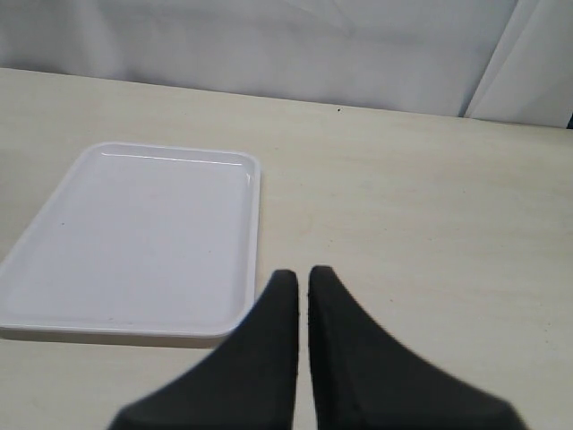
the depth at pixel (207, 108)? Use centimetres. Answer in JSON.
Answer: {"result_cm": 66.9}
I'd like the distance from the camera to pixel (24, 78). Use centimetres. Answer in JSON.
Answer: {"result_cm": 68.4}
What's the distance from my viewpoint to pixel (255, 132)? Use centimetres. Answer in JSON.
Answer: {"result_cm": 62.2}
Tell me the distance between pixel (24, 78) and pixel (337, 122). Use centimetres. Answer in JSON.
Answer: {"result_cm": 48.6}
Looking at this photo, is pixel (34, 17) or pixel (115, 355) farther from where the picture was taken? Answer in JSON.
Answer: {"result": "pixel (34, 17)"}
